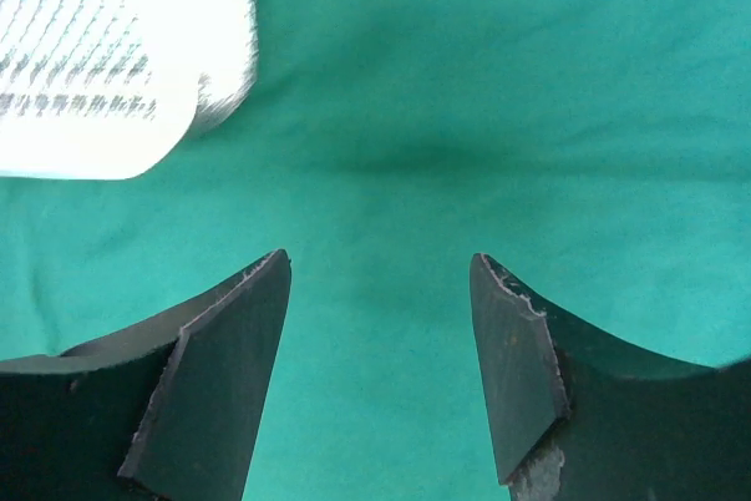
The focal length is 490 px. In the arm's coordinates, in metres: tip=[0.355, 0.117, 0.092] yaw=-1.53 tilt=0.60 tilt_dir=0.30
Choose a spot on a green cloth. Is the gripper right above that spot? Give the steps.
Green cloth: at (546, 87)
Going straight down, the gripper lands at: (415, 196)
Gap right in the picture ≈ 0.053 m
Gap up in the picture ≈ 0.049 m
Picture right, in the arm's axes = (cos(yaw), sin(yaw)) = (cos(-1.53), sin(-1.53)) = (0.041, -0.999)
Picture up, in the arm's axes = (-sin(yaw), cos(yaw)) = (0.999, 0.041)
Move = gap right × picture right + gap up × picture up = 0.053 × (0.041, -0.999) + 0.049 × (0.999, 0.041) = (0.051, -0.051) m
Goal = tip + move = (0.355, 0.117) + (0.051, -0.051) = (0.406, 0.066) m
Length of the move = √(0.051² + (-0.051)²) = 0.072 m
Lined up (within 0.02 m)? 0.072 ≥ 0.02, so no
